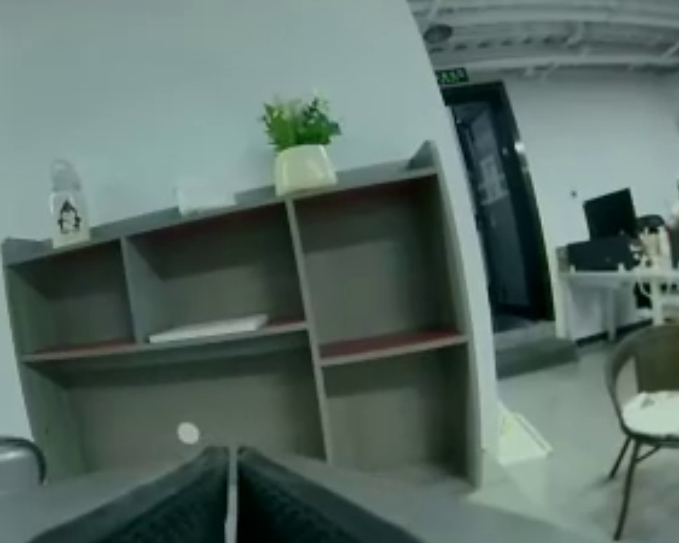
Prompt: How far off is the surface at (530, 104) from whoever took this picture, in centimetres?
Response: 336.2 centimetres

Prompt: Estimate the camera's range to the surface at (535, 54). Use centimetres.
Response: 312.1 centimetres

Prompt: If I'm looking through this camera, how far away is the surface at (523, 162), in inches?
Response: 133.3 inches

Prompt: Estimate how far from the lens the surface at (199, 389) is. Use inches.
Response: 27.1 inches

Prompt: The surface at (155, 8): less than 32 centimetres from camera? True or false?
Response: False

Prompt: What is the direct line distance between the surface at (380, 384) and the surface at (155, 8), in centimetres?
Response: 100.2 centimetres

